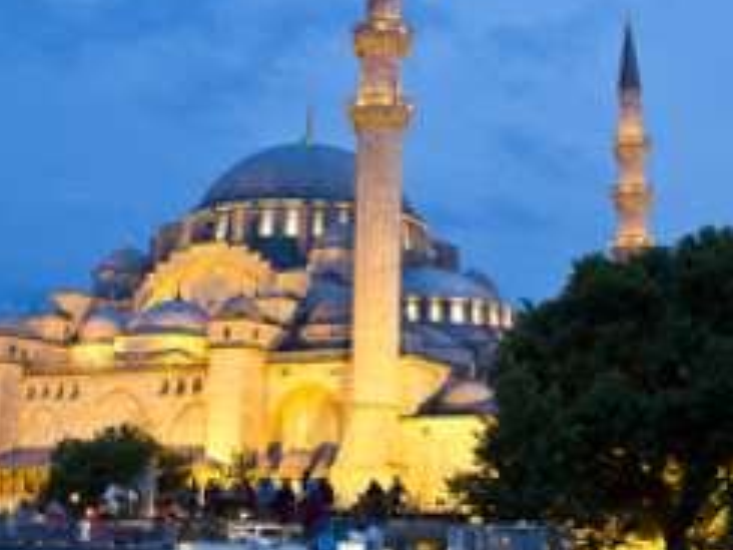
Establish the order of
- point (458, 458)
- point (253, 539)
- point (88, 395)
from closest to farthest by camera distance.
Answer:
point (253, 539) → point (458, 458) → point (88, 395)

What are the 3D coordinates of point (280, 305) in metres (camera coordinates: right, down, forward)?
(-3.54, 1.24, 59.38)

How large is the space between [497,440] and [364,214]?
19080 millimetres

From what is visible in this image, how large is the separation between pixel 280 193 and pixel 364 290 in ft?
84.1

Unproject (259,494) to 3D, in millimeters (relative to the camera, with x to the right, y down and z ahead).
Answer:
(-1960, 4014, 26479)

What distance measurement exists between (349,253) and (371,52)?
2112cm

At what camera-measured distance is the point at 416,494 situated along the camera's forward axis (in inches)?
1863

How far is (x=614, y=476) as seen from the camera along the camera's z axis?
2684cm

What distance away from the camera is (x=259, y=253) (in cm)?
6621

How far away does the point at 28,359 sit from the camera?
61.1 metres

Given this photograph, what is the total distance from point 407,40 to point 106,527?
105ft

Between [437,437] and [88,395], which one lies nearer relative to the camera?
[437,437]

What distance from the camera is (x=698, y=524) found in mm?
26283

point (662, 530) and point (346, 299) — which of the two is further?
point (346, 299)

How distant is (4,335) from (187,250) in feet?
32.1

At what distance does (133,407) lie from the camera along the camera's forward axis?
57.7 metres

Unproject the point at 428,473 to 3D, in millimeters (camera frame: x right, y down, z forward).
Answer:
(2054, 6652, 48697)

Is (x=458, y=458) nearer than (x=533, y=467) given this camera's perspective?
No

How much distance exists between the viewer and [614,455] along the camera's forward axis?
26.5 m

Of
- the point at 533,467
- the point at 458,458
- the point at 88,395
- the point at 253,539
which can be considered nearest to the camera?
the point at 253,539

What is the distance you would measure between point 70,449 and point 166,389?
1053 cm

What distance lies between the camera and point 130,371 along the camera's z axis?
191ft

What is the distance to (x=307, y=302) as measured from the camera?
60473 mm
